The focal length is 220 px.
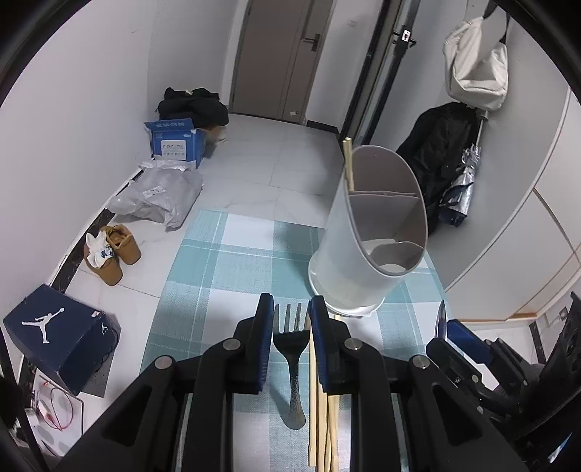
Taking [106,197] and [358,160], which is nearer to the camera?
[358,160]

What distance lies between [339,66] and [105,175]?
2249mm

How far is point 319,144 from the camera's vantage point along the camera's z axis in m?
1.868

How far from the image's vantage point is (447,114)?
391mm

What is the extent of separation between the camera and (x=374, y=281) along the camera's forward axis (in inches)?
8.14

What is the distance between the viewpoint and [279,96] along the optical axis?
2013 millimetres

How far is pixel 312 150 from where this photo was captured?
171.1cm

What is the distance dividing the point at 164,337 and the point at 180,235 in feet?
2.384

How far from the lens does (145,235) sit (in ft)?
2.620

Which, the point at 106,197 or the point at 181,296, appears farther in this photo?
the point at 106,197

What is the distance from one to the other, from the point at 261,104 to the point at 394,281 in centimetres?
250.5

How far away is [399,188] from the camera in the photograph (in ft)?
0.754

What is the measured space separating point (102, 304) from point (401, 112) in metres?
1.482

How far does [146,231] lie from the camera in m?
0.816

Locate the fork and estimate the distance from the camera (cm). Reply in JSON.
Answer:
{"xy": [291, 349], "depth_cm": 11.2}

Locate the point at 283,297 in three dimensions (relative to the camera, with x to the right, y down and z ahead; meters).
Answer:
(-0.008, 0.062, 0.276)

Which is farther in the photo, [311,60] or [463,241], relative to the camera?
[311,60]

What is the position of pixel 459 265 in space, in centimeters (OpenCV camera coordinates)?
(45.0, 4.7, 46.9)
